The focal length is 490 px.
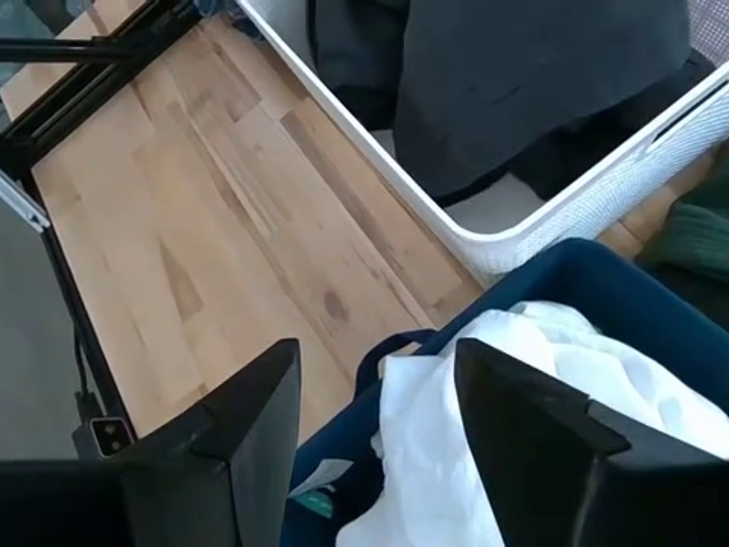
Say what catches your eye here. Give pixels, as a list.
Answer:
- thin white garment (573, 382)

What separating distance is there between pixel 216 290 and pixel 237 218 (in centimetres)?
8.5

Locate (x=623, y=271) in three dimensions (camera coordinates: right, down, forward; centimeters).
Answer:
(13.9, -0.1, 27.4)

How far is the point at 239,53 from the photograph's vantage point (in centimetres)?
61.6

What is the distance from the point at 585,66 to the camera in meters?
0.276

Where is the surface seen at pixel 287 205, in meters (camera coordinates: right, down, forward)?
(-0.084, -0.073, 0.532)

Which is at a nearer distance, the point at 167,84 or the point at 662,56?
the point at 662,56

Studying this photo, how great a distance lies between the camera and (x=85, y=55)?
2.020 feet

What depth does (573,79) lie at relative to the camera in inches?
11.10

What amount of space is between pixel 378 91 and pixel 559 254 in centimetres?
23.6

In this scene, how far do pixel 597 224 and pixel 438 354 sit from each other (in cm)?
18.3

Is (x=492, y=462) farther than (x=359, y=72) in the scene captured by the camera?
No

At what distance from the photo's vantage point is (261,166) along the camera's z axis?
55.6 cm

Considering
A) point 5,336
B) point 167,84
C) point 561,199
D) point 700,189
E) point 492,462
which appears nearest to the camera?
point 492,462

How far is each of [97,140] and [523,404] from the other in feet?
2.368

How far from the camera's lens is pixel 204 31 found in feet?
2.120

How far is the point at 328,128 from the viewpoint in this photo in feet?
1.782

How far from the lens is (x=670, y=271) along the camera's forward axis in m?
0.383
